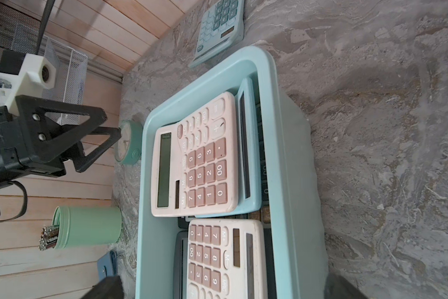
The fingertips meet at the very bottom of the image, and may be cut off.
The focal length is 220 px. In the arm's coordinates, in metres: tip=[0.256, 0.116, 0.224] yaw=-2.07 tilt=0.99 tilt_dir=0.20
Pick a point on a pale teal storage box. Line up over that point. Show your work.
Pale teal storage box: at (295, 286)
Going straight down, the gripper lands at: (361, 245)
Error right in the picture ≈ -0.008 m
Error up in the picture ≈ -0.015 m
Picture right, in the arm's axes = (cos(yaw), sin(yaw)) = (cos(-2.07), sin(-2.07)) = (-0.479, -0.878)
Picture up, in the arm's axes = (-sin(yaw), cos(yaw)) = (0.878, -0.479)
Move = error right · picture right + error up · picture up = -0.008 · (-0.479, -0.878) + (-0.015) · (0.878, -0.479) = (-0.009, 0.014) m
Target = tip + move = (0.256, 0.116) + (-0.009, 0.014) = (0.247, 0.130) m
Length of the move = √((-0.009)² + 0.014²) = 0.017 m
Lined up before moving (within 0.02 m)? 0.017 < 0.02, so yes
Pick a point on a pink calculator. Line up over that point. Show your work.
Pink calculator: at (195, 151)
Going straight down, the gripper lands at: (361, 245)
Error right in the picture ≈ -0.134 m
Error up in the picture ≈ 0.099 m
Picture right, in the arm's axes = (cos(yaw), sin(yaw)) = (cos(-2.07), sin(-2.07)) = (-0.479, -0.878)
Picture up, in the arm's axes = (-sin(yaw), cos(yaw)) = (0.878, -0.479)
Move = error right · picture right + error up · picture up = -0.134 · (-0.479, -0.878) + 0.099 · (0.878, -0.479) = (0.151, 0.070) m
Target = tip + move = (0.256, 0.116) + (0.151, 0.070) = (0.407, 0.186) m
Length of the move = √(0.151² + 0.070²) = 0.166 m
Lined up before moving (within 0.02 m)? 0.166 ≥ 0.02, so no
